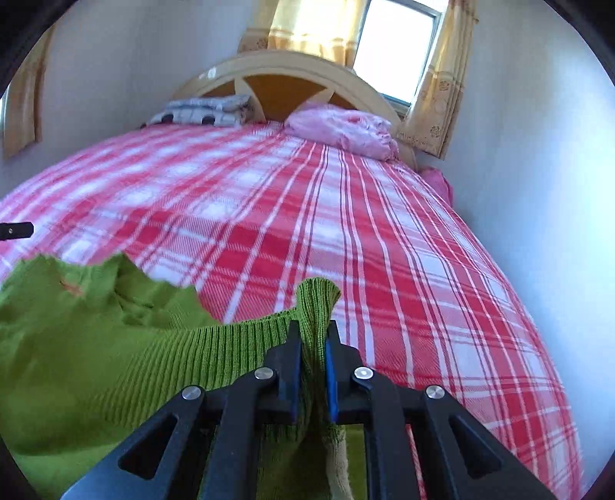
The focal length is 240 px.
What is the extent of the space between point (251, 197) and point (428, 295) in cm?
30.6

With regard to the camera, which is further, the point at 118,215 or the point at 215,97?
the point at 215,97

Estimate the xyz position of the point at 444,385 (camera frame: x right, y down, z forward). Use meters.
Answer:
(0.122, 0.110, 0.167)

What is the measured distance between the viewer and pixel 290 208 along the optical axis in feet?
1.200

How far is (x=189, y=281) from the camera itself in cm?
20.6

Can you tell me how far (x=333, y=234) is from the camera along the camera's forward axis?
326mm

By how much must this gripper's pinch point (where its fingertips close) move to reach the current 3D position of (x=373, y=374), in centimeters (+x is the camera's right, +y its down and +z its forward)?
(2.1, 0.1, -5.7)

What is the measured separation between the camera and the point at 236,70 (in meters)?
1.079

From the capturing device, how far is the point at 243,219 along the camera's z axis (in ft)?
1.021

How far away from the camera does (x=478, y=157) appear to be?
4.345 ft

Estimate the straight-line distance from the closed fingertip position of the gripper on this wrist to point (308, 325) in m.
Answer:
0.015

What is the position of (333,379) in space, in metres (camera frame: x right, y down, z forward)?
(0.008, 0.039, 0.073)

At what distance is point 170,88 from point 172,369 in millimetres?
1927

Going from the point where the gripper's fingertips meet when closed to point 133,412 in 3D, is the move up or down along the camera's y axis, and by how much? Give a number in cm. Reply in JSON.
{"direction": "down", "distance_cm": 4.8}

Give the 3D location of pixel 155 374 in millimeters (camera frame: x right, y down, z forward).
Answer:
(-93, 66, 109)

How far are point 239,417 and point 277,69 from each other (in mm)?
1614

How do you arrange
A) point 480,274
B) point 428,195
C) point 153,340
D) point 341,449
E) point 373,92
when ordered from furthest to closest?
point 373,92
point 428,195
point 480,274
point 153,340
point 341,449

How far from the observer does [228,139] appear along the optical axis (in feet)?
2.420

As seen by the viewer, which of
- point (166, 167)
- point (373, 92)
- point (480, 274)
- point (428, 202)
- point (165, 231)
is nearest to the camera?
point (165, 231)

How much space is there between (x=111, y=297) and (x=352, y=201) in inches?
16.73

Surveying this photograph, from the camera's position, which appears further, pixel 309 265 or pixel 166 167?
pixel 166 167

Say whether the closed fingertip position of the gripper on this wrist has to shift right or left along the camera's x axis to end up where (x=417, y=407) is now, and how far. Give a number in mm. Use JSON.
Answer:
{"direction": "right", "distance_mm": 33}

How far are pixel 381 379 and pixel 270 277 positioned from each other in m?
0.179

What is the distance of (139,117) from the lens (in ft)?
4.045

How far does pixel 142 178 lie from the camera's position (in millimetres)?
370

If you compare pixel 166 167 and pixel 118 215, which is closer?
pixel 118 215

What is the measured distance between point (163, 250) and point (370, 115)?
1.189 m
